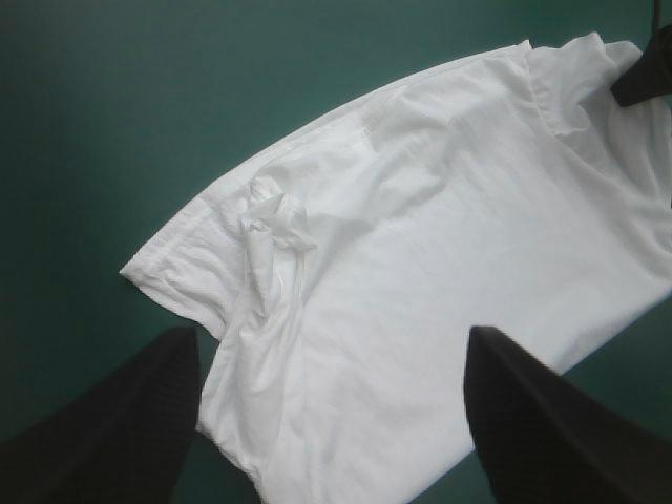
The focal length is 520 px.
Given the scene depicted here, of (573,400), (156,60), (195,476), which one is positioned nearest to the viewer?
(573,400)

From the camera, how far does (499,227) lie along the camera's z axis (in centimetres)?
45.9

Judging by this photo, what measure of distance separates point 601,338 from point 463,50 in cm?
29.9

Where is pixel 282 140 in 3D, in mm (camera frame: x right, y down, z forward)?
(-44, -78, 466)

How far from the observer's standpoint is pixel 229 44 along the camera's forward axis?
49.7cm

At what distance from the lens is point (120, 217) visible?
1.394 ft

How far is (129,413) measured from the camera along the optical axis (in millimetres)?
83

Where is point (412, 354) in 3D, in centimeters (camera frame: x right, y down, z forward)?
(6.3, 10.1, 41.0)

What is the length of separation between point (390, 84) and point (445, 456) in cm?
32.8

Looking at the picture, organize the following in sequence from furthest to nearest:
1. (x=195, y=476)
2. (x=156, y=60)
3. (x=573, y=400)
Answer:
1. (x=156, y=60)
2. (x=195, y=476)
3. (x=573, y=400)

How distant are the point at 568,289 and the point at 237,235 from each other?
0.283 metres

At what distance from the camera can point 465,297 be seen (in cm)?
43.2

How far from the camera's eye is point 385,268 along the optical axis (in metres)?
0.433

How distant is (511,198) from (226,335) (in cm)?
27.6

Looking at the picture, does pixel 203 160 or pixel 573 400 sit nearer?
pixel 573 400

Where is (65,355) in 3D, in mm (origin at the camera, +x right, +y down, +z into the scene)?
(-195, 95, 384)

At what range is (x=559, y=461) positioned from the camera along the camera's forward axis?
0.077 m

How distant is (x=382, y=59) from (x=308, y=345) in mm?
287

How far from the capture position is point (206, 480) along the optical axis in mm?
364

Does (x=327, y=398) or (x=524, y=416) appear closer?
(x=524, y=416)

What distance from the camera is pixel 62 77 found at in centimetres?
46.6

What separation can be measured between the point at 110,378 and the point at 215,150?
38.2 cm

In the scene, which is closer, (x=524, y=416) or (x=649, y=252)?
(x=524, y=416)
